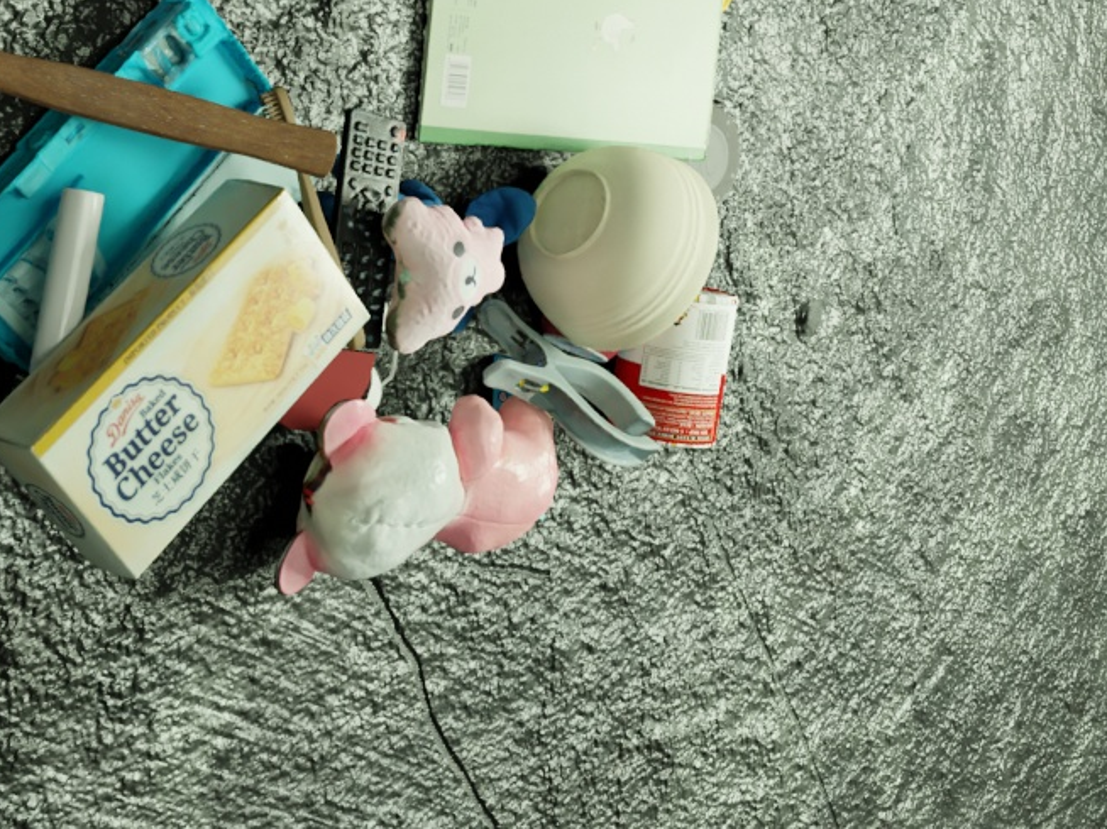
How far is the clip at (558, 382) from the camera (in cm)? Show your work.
Edge pixels: (478, 328), (662, 446)
True size across the line of sight ≈ 15.2 cm
Size in pixels = √((662 − 478)² + (446 − 328)²) = 219 px
Focal length ≈ 1550 px
Depth = focal length × true size ÷ size in pixels = 1550 × 15.2 ÷ 219 = 107.6 cm
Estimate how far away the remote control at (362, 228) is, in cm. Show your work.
Edge pixels: (381, 115), (364, 347)
True size across the line of sight ≈ 14.6 cm
Size in pixels = √((381 − 364)² + (347 − 115)²) = 233 px
Depth = focal length × true size ÷ size in pixels = 1550 × 14.6 ÷ 233 = 97.1 cm
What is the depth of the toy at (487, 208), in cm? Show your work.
Edge pixels: (322, 208), (536, 208)
True size across the line of sight ≈ 14.3 cm
Size in pixels = 536 − 322 = 214 px
Depth = focal length × true size ÷ size in pixels = 1550 × 14.3 ÷ 214 = 103.6 cm
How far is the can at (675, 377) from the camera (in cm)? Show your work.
Edge pixels: (704, 288), (704, 448)
True size across the line of sight ≈ 12.4 cm
Size in pixels = 448 − 288 = 160 px
Depth = focal length × true size ÷ size in pixels = 1550 × 12.4 ÷ 160 = 120.1 cm
